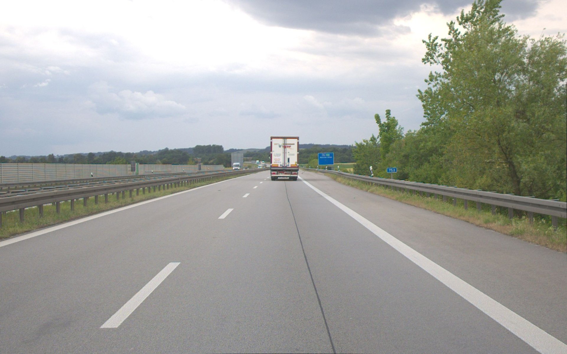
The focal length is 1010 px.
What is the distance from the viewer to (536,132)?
1456 inches

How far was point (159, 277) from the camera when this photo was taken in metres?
13.3

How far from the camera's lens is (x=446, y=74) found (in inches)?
1882

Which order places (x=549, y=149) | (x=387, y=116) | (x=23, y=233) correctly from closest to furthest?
(x=23, y=233)
(x=549, y=149)
(x=387, y=116)

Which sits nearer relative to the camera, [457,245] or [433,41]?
[457,245]

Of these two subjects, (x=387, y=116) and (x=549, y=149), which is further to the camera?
(x=387, y=116)

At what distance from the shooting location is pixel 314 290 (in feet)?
39.3

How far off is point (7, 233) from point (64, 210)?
354 inches

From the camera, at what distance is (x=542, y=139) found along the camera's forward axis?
37.4m

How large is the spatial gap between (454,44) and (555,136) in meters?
14.2

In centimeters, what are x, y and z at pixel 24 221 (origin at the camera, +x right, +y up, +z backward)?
(-642, -118, -2524)

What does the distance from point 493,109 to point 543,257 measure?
23.5 meters

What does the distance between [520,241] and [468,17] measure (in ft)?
103

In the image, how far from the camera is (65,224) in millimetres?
23897

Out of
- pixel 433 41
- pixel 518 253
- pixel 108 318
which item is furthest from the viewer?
pixel 433 41

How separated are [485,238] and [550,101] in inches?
713

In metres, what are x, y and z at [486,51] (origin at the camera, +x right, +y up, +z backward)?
(7.74, 4.58, -38.26)

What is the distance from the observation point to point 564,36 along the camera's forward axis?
37.6 m

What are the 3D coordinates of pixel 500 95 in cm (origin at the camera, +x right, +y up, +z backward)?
(823, 293, -3811)

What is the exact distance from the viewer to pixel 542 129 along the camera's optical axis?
3690 centimetres

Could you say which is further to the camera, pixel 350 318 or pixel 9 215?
pixel 9 215

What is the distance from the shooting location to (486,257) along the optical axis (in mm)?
16063

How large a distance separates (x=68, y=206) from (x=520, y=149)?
1693 centimetres
